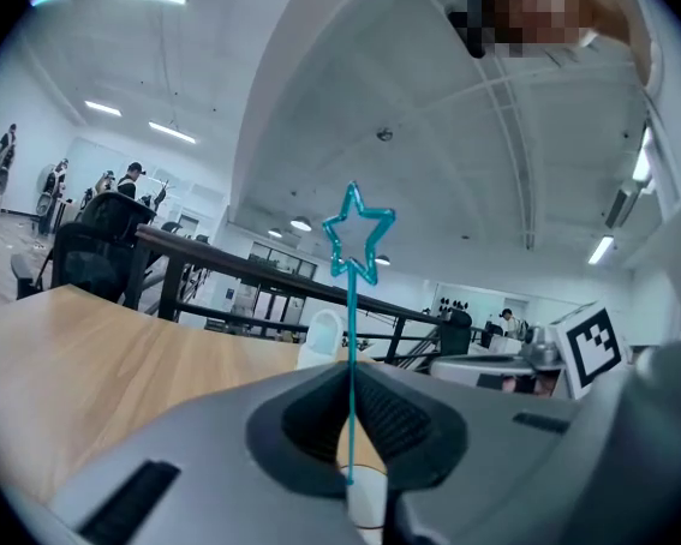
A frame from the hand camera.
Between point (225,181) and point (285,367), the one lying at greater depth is point (225,181).
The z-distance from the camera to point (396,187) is 3.68 meters.
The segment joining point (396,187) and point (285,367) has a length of 4.11 meters.
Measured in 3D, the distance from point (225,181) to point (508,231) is 7.51 meters.
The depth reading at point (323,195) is 4.86 meters.
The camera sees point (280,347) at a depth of 0.62 meters.
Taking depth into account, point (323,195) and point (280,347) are 4.91 meters apart.
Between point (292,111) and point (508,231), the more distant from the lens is point (508,231).
